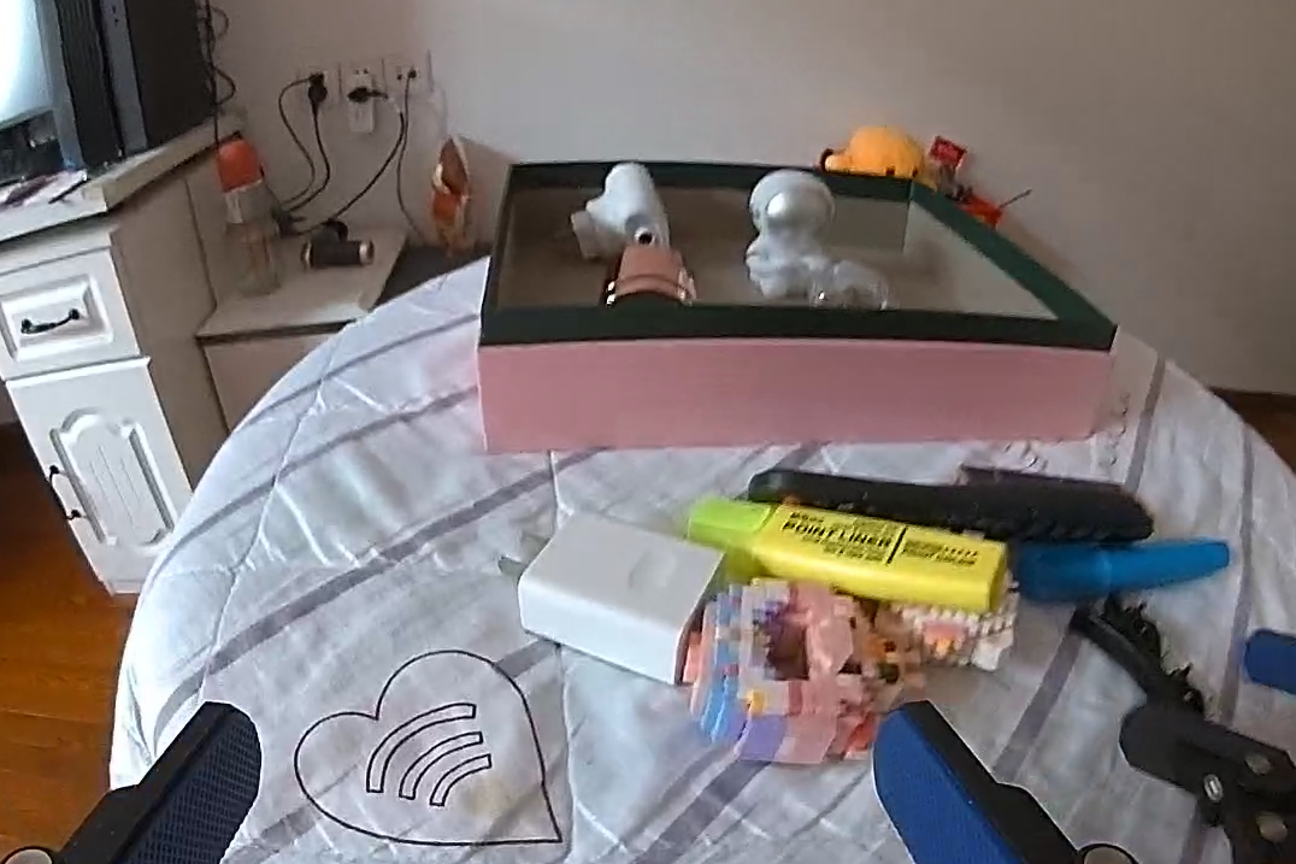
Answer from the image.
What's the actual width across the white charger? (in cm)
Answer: 4.9 centimeters
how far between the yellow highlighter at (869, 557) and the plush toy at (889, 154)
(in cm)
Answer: 117.5 centimeters
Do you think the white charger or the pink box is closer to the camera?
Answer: the white charger
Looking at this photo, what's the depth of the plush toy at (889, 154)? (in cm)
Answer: 108.3 centimeters
